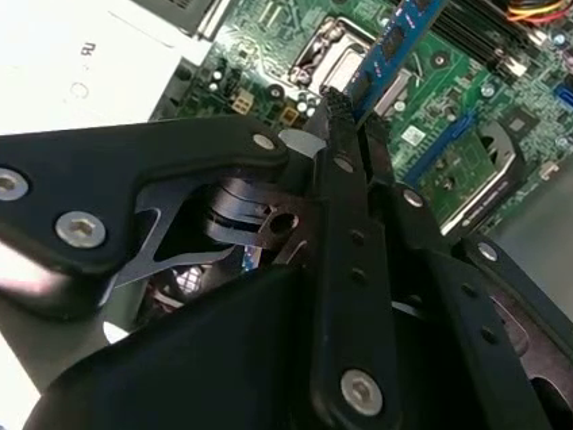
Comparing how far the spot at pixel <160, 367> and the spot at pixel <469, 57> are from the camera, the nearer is the spot at pixel <160, 367>.
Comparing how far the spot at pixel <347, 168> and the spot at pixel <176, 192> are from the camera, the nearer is the spot at pixel <176, 192>.
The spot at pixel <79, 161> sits 85 mm from the camera.
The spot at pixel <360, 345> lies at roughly 72 mm from the camera.
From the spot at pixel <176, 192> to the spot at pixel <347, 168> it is 44 mm.
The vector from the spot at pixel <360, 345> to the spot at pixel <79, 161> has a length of 51 mm.
